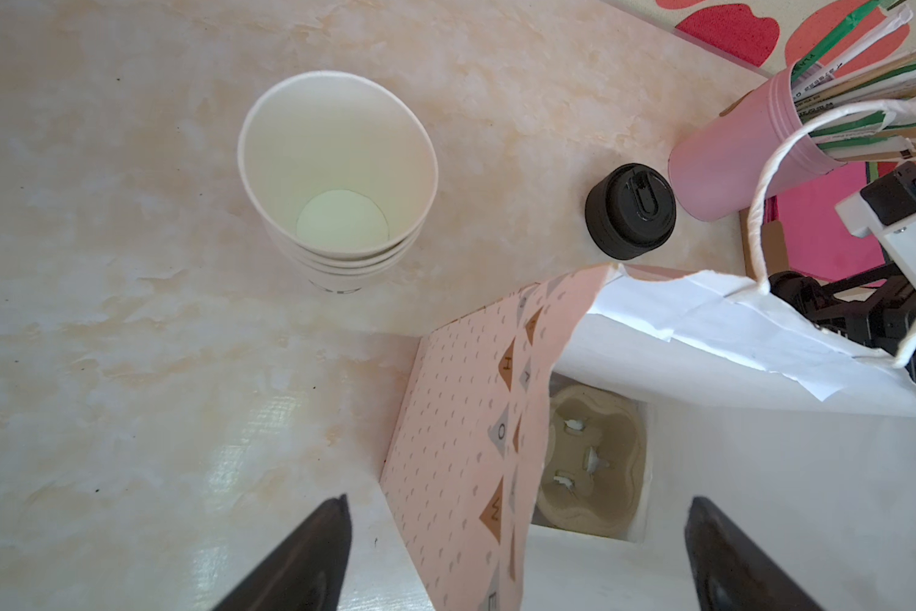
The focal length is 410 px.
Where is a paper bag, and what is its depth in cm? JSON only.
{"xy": [666, 339], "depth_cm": 16.1}
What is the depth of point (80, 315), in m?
0.265
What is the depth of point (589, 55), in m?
0.500
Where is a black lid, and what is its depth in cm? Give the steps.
Location: (630, 209)
Endpoints: (592, 237), (670, 186)
Apparent span = √((670 - 592)² + (237 - 186)²) = 93 px
Actual span ≈ 9.2 cm
Distance = focal length × actual span / apparent span = 410 × 9.2 / 93 = 40.6 cm
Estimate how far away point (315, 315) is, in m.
0.321
